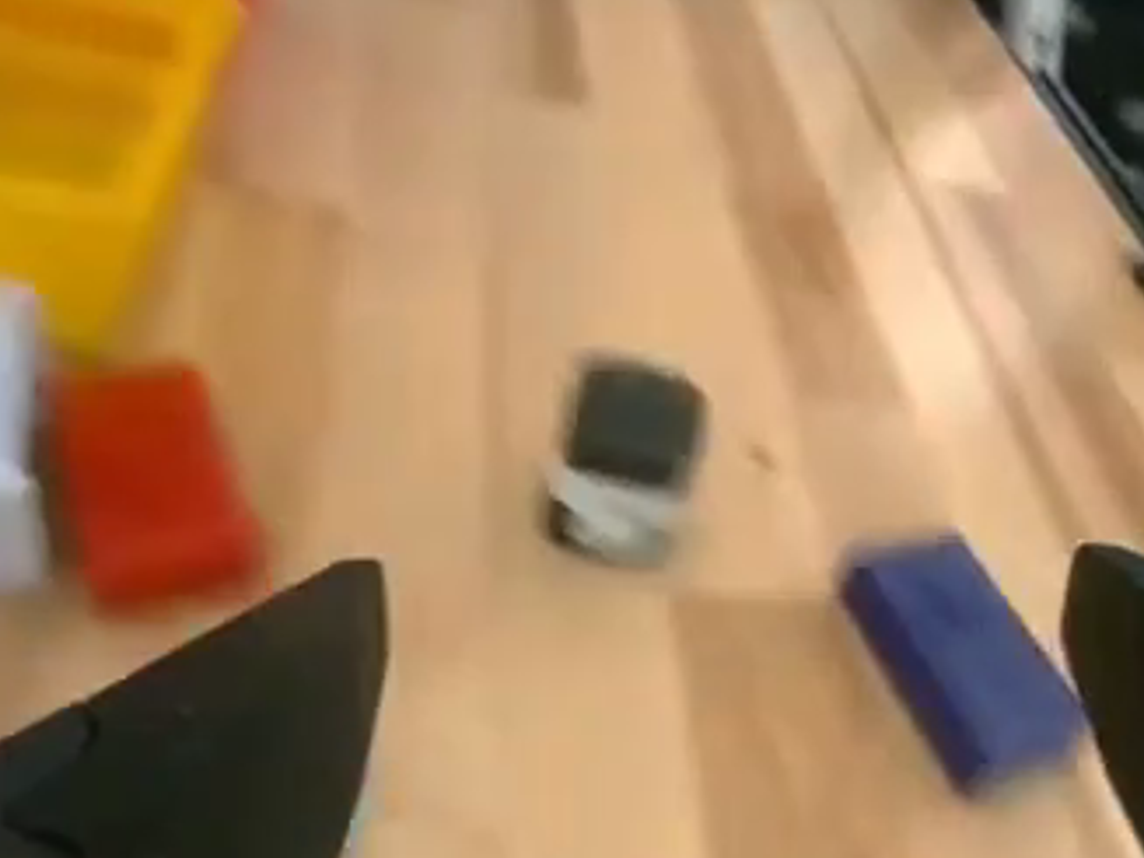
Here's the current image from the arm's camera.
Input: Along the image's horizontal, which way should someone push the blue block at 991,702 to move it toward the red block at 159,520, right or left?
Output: left
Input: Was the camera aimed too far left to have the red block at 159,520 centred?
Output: no
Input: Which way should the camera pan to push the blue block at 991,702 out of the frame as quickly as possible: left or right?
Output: left
